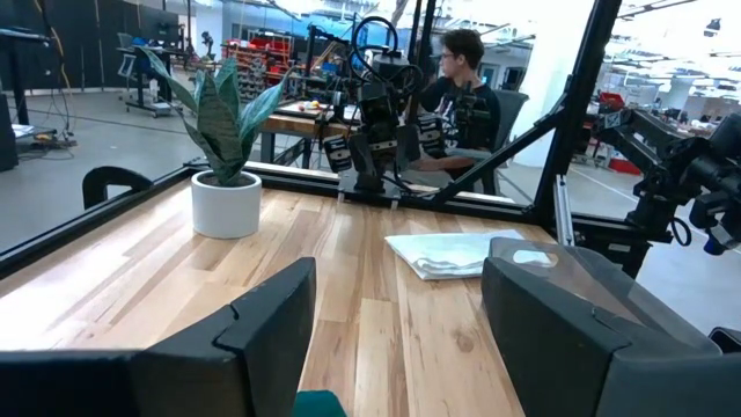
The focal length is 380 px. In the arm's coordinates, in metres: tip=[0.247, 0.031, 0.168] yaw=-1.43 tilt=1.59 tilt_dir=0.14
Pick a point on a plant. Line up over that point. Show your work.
Plant: pixel (222, 133)
Going straight down, the gripper lands: below the image
Error right in the image: about -0.202 m
Error up in the image: about 0.393 m
Image right, in the arm's axes = (cos(yaw), sin(yaw)) = (cos(-1.43), sin(-1.43)) = (0.140, -0.990)
Image up, in the arm's axes = (-sin(yaw), cos(yaw)) = (0.990, 0.140)
Move = error right * image right + error up * image up = -0.202 * (0.140, -0.990) + 0.393 * (0.990, 0.140) = (0.361, 0.255) m
Goal = tip + move = (0.247, 0.031) + (0.361, 0.255) = (0.608, 0.286) m
Distance to move = sqrt(0.361^2 + 0.255^2) = 0.442 m
Already lined up (within 0.02 m)? 0.442 >= 0.02, so no
